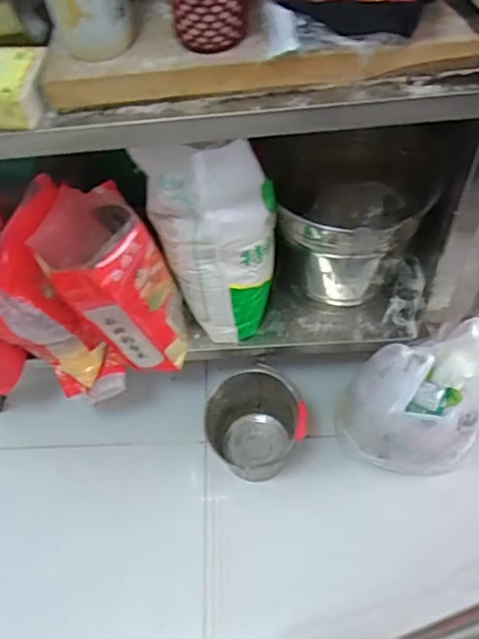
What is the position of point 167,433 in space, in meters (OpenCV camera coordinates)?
(-0.175, 0.275, 1.413)

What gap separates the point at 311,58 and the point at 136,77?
204mm

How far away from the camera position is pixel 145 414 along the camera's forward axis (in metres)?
1.395

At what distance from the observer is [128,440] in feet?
4.545

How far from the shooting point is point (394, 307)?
3.879 feet

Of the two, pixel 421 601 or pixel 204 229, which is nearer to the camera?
pixel 204 229

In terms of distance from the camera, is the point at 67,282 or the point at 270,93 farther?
the point at 67,282

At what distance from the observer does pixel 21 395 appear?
1355 mm

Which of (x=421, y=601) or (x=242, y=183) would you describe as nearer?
(x=242, y=183)

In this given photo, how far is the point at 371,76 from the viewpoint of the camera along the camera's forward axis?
0.684 metres

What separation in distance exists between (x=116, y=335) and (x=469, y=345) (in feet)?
2.086

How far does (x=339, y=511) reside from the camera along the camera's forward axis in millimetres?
1247

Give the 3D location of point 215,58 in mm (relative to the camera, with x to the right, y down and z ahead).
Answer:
(-28, -303, 657)

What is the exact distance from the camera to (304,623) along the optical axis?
1148 mm

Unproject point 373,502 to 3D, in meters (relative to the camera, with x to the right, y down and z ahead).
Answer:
(0.279, 0.383, 1.259)

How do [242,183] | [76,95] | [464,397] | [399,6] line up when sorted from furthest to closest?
[464,397]
[242,183]
[76,95]
[399,6]

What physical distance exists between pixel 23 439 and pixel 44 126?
86.4cm

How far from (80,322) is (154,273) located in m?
0.156

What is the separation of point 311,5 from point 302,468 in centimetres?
93.0

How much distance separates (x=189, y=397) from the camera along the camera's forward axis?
140.4cm

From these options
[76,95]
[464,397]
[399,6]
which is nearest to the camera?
[399,6]

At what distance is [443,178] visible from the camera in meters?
1.036

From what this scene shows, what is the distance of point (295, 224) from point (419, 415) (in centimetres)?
40.3
